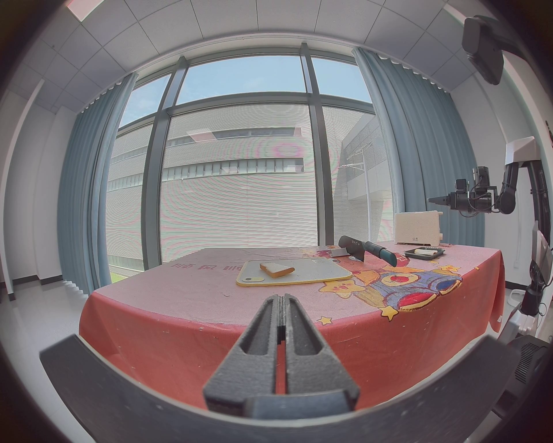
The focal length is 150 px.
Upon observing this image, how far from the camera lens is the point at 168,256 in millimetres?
1155

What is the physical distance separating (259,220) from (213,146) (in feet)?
2.43

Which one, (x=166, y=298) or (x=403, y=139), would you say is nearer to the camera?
(x=166, y=298)

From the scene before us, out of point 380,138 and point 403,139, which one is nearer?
point 403,139

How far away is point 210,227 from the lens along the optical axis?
3.752ft

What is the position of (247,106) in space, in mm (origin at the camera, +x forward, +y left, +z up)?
(1130, 256, 1029)

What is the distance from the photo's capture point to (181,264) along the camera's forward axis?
424 mm

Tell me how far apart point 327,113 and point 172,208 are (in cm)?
159.2

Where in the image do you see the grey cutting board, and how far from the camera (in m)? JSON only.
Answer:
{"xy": [311, 270], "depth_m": 0.356}

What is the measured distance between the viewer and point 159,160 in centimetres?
113.3

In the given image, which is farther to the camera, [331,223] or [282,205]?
[282,205]

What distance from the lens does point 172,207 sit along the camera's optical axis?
115.2 cm

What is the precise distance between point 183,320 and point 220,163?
120.0 cm

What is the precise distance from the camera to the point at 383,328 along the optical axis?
147 millimetres

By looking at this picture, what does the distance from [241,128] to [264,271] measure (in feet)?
4.00

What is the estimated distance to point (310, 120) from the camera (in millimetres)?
1119

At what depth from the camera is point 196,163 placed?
1145mm

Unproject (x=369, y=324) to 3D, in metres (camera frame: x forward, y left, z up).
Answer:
(0.149, -0.118, -0.129)
